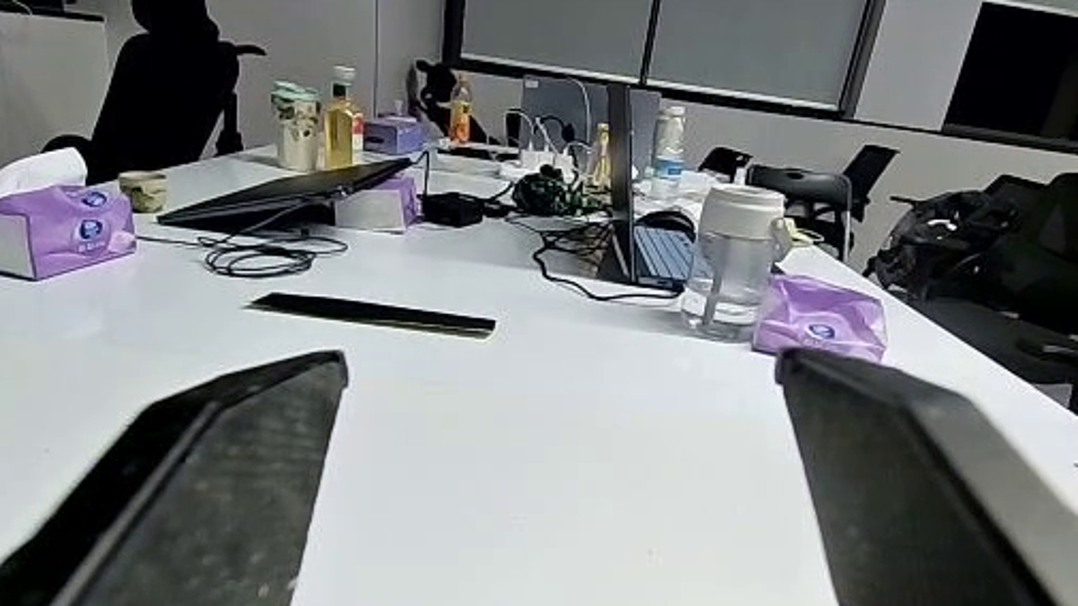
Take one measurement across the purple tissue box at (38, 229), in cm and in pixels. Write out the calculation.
Actual span ≈ 7.8 cm
Endpoints: (33, 191), (45, 277)
Span in the image = √((45 - 33)² + (277 - 191)²) = 87 px
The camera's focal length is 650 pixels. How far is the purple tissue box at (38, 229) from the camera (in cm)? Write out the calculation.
Distance from the camera = focal length · actual span / span in the image = 650 · 7.8 / 87 = 58.3 cm
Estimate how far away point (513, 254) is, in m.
0.864
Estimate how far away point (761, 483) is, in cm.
41.7
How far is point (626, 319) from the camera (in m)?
0.687
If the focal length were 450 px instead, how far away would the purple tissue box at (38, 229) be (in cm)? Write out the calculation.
Distance from the camera = focal length · actual span / span in the image = 450 · 7.8 / 87 = 40.3 cm
